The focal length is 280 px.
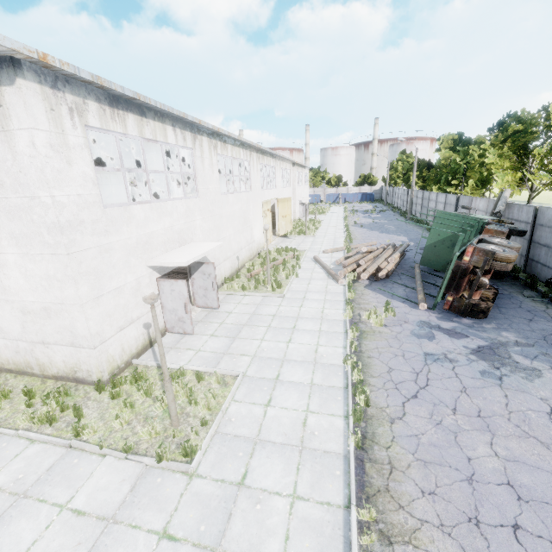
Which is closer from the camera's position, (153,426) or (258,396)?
(153,426)

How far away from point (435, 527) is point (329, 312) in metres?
7.89

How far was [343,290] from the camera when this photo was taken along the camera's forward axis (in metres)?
14.3

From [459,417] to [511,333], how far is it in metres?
5.43

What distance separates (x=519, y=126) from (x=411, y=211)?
1758 cm

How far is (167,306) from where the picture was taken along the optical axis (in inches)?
406

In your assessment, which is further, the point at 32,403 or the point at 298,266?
the point at 298,266

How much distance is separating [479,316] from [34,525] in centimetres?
1369

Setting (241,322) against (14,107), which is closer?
(14,107)

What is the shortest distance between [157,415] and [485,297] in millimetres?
12437

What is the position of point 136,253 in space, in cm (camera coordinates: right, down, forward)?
(-455, -75, 901)

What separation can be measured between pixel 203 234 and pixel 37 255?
707cm

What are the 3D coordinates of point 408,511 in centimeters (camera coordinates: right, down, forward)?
(226, 401, 471)

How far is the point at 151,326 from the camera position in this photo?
32.3 feet

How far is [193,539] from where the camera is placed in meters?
4.45

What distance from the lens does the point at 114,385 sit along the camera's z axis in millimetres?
7844

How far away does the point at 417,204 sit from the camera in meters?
38.8

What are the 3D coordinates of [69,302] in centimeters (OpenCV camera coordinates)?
(-539, 69, 720)

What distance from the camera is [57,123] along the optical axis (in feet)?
20.9

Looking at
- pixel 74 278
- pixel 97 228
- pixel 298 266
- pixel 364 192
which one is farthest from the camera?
pixel 364 192

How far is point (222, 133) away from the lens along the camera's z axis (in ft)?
46.6

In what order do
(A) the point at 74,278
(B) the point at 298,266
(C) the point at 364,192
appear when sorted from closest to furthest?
(A) the point at 74,278 < (B) the point at 298,266 < (C) the point at 364,192

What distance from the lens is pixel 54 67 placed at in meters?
6.00
